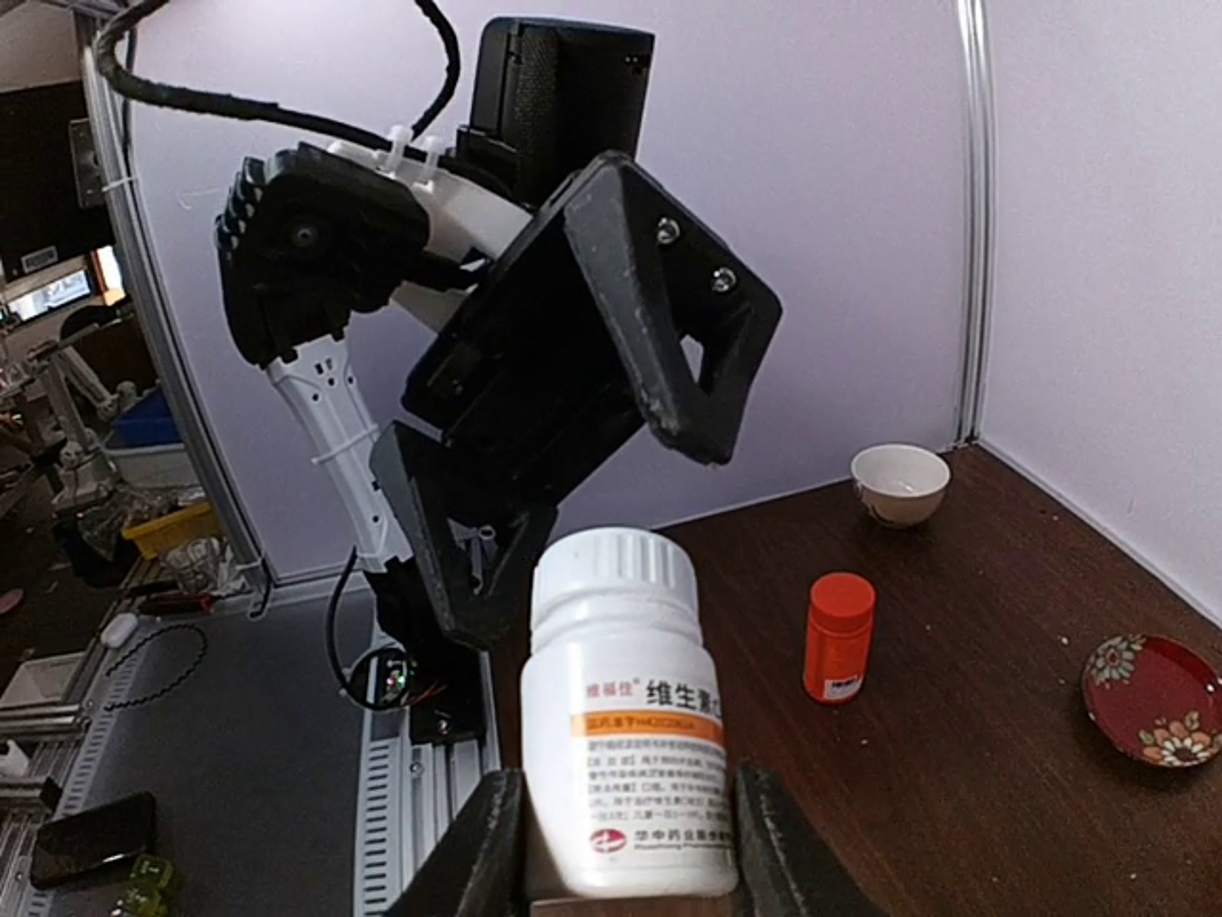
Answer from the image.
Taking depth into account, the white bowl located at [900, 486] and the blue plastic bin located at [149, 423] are one hundred two centimetres apart.
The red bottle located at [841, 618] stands eleven centimetres high.
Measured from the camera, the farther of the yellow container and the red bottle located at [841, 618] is the yellow container.
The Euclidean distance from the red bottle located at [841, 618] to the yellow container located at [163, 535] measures ninety-one centimetres.
